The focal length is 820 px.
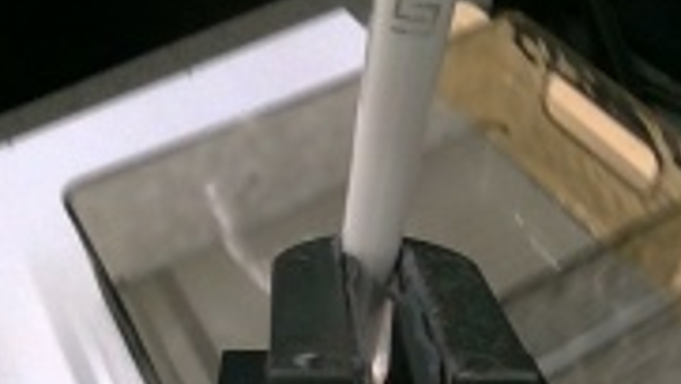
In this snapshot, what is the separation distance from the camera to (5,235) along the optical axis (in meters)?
0.454

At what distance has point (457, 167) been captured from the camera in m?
0.479

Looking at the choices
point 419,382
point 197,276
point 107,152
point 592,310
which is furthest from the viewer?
point 107,152

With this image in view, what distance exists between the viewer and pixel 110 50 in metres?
1.394

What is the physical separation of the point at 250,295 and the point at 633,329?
18.6 cm

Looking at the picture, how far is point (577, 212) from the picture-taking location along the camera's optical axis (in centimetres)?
45.4

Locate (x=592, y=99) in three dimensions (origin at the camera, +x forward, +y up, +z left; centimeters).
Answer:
(43.0, 4.6, -12.7)

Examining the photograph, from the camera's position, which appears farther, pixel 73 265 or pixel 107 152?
pixel 107 152

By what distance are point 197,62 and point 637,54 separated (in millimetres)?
786

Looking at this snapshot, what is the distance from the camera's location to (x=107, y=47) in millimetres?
1387

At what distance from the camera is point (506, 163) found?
1.579 feet

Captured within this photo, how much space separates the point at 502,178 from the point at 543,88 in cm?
5.4

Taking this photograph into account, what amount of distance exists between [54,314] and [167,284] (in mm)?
61

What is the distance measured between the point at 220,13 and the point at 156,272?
1113 mm

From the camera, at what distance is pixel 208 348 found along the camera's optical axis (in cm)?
39.7

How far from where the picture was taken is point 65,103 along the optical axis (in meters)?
1.388

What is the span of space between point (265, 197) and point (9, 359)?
15.6 centimetres

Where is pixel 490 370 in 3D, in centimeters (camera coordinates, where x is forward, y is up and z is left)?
(7.2, -1.6, -1.3)

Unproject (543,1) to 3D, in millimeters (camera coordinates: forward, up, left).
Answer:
(1532, 341, -364)

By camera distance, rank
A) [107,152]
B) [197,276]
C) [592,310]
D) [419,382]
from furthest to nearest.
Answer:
[107,152] > [197,276] > [592,310] > [419,382]

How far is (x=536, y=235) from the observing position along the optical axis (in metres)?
0.444

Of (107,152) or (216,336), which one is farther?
(107,152)

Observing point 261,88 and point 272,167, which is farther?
point 261,88
